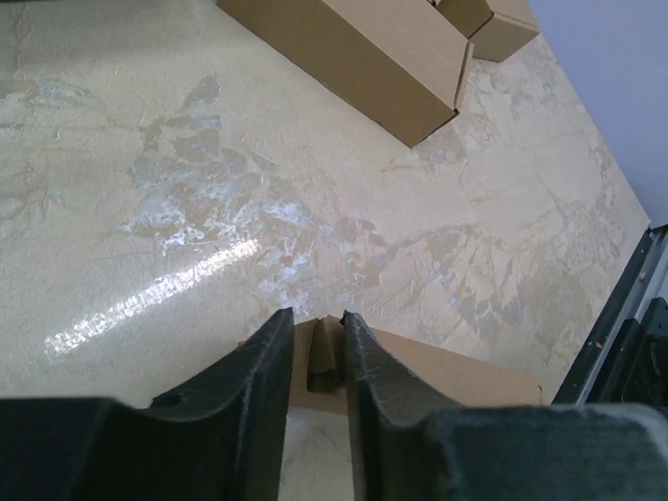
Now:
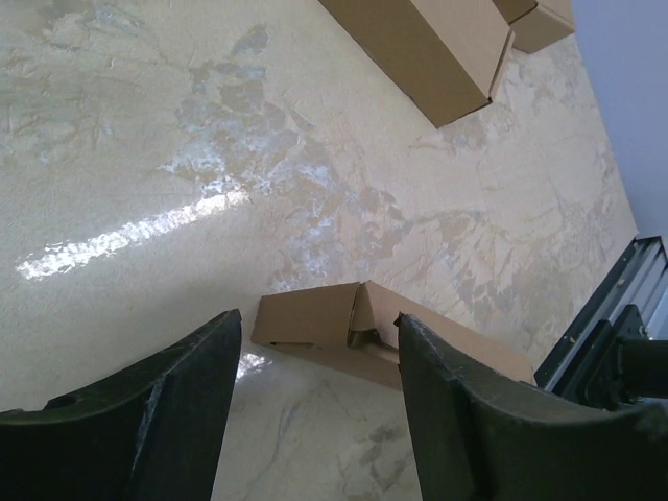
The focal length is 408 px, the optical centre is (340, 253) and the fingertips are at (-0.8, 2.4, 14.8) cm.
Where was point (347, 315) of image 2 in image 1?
[307, 356]
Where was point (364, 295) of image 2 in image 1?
[322, 332]
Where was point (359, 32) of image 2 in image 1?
[314, 67]
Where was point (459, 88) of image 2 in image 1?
[424, 105]
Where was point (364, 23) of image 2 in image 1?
[317, 57]
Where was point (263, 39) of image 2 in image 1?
[214, 88]
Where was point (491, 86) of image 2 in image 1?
[455, 98]
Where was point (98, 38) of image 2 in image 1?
[42, 112]
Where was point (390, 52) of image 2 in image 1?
[348, 81]
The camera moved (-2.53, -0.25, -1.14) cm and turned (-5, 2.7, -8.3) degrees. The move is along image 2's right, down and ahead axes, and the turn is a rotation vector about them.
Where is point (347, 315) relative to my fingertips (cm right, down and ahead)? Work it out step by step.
Match in image 1: (307, 356)
Lens distortion: small
Corrected for the turn = (307, 356) rotated by (5, -2.7, 8.3) degrees = (277, 312)
Shift in x = 277 − 347 = -70 px
Pixels from centre = 277 − 340 = -63 px
Depth = (focal length × move right − pixels from centre × move ahead) ÷ shift = (408 × (-2.53) − (-63) × (-1.14)) ÷ (-70) = (-1032.24 − 71.82) ÷ (-70) = -1104.06 ÷ (-70) = 15.8 cm
Right of the camera = (x − centre x) × depth ÷ focal length = (347 − 340) × 15.8 ÷ 408 = 0.3 cm
Down from the camera = (y − centre y) × depth ÷ focal length = (315 − 253) × 15.8 ÷ 408 = 2.4 cm
From the fingertips = (right, down, depth) − fingertips = (0.3, 2.4, 15.8) − (-0.8, 2.4, 14.8) = (1.1, 0.0, 1.0) cm
Is that point where the fingertips would close? maybe
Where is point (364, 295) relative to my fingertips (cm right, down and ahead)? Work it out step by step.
Match in image 1: (322, 332)
Lens distortion: small
Corrected for the turn = (322, 332) rotated by (5, -2.7, 8.3) degrees = (295, 291)
Shift in x = 295 − 364 = -69 px
Pixels from centre = 295 − 340 = -45 px
Depth = (focal length × move right − pixels from centre × move ahead) ÷ shift = (408 × (-2.53) − (-45) × (-1.14)) ÷ (-69) = (-1032.24 − 51.3) ÷ (-69) = -1083.54 ÷ (-69) = 15.7 cm
Right of the camera = (x − centre x) × depth ÷ focal length = (364 − 340) × 15.7 ÷ 408 = 0.9 cm
Down from the camera = (y − centre y) × depth ÷ focal length = (295 − 253) × 15.7 ÷ 408 = 1.6 cm
From the fingertips = (right, down, depth) − fingertips = (0.9, 1.6, 15.7) − (-0.8, 2.4, 14.8) = (1.7, -0.8, 0.9) cm
Is that point where the fingertips would close? maybe
